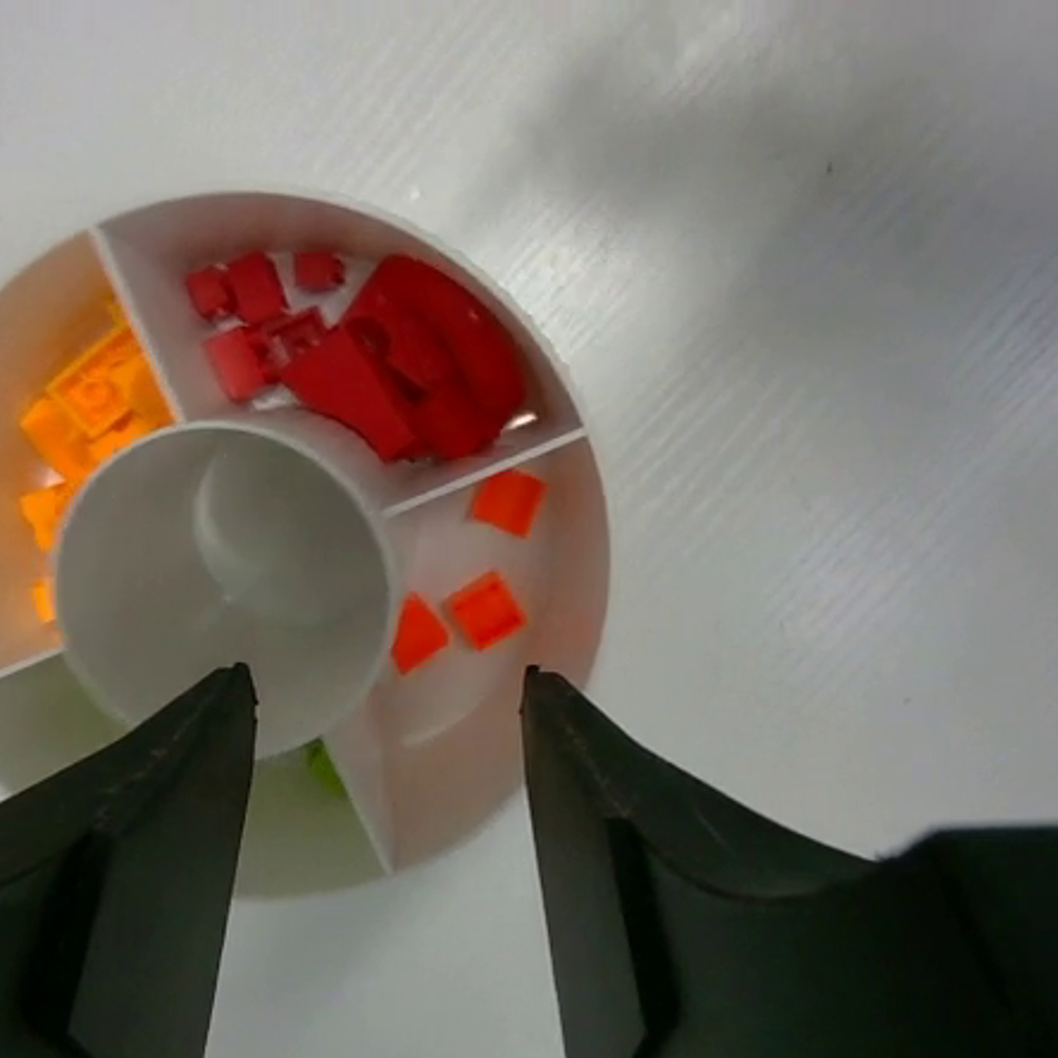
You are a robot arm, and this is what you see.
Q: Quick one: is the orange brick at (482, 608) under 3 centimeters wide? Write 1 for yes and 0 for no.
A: 1
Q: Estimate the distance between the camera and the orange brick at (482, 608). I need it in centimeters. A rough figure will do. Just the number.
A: 25
